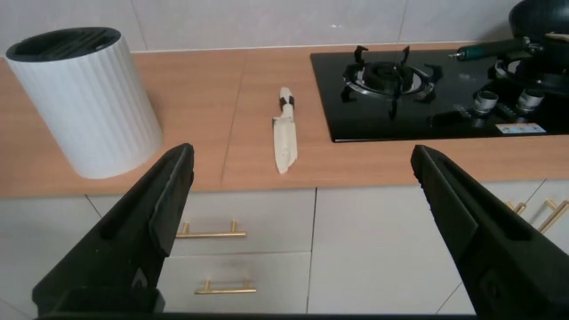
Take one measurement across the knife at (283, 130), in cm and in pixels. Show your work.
Real size ≈ 4.2 cm
Edges: (273, 131), (295, 129)
Apparent size = sqrt((295 - 273)^2 + (131 - 129)^2) = 22 px
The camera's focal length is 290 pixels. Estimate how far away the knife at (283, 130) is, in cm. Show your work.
Depth = focal length * real size / apparent size = 290 * 4.2 / 22 = 55.4 cm
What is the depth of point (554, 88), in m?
0.622
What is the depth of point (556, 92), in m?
0.620
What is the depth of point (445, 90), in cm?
67.4
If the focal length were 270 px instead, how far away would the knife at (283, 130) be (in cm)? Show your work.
Depth = focal length * real size / apparent size = 270 * 4.2 / 22 = 51.5 cm
